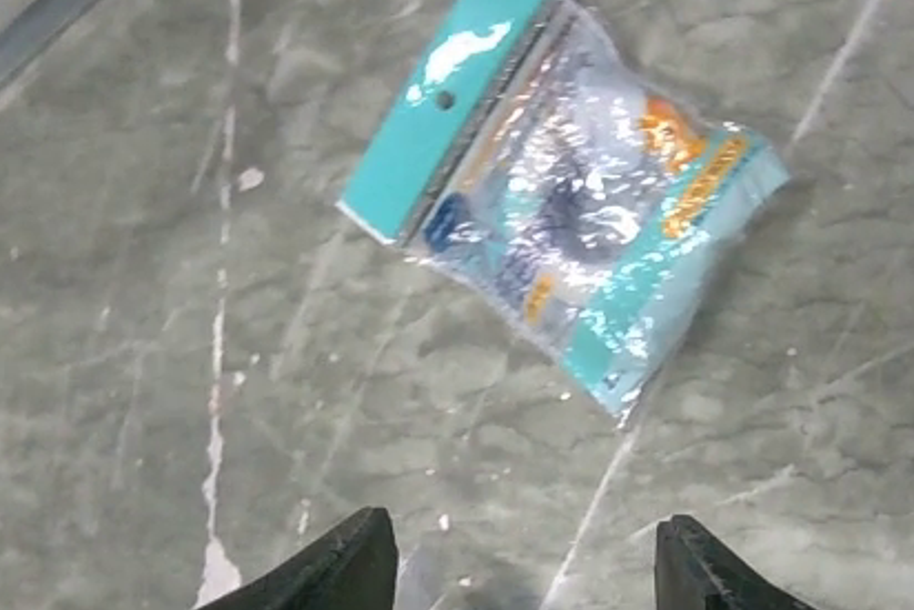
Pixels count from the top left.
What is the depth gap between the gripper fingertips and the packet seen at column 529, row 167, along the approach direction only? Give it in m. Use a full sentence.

The axial distance from the jaws to the packet seen at column 529, row 167 is 0.10 m.

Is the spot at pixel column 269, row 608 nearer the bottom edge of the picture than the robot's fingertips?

Yes.

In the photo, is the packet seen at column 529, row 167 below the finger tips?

No.

